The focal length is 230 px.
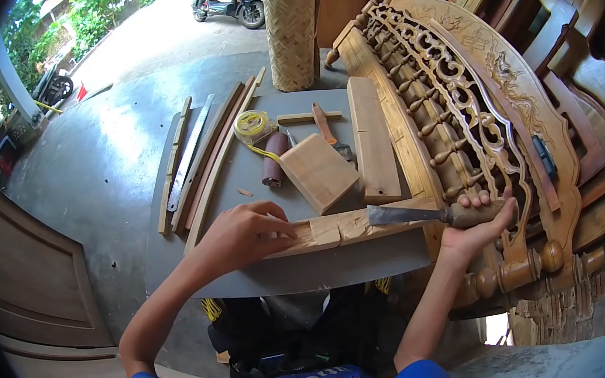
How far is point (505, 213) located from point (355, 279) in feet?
0.729

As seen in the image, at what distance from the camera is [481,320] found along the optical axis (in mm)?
633

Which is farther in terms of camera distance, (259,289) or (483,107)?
(483,107)

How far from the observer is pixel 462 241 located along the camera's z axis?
224 mm

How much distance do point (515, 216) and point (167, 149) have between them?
592 millimetres

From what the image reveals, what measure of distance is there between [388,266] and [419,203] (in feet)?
0.337

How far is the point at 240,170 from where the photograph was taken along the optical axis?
0.381m

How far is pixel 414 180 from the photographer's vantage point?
0.605 meters

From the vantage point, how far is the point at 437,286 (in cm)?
25.1

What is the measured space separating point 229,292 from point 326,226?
16.6 centimetres

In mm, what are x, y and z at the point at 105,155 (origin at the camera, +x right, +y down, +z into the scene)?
(-1248, -206, 1017)

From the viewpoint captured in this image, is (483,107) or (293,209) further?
(483,107)

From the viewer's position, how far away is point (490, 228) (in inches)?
7.95

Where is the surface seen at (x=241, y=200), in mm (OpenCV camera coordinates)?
(-97, 19, 355)

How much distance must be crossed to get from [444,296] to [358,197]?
203 millimetres

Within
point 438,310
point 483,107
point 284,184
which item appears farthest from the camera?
point 483,107

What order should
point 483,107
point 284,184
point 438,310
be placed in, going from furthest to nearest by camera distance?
point 483,107 > point 284,184 > point 438,310

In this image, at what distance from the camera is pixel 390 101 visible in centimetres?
73.2

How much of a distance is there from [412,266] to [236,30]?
109.70 inches

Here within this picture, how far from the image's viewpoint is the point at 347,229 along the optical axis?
0.963 ft

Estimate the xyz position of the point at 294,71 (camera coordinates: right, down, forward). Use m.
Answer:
(-0.049, -0.612, 1.074)

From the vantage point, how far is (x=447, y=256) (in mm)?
238
